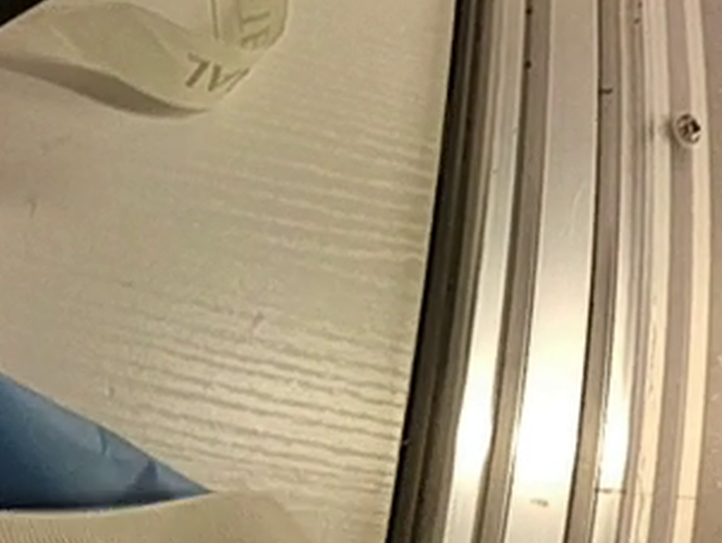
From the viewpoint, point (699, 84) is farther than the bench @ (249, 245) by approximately 2 inches.
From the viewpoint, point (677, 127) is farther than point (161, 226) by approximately 2 inches.
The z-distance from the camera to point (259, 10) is 9 inches.
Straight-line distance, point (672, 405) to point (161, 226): 6 inches.
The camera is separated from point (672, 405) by 9 inches.
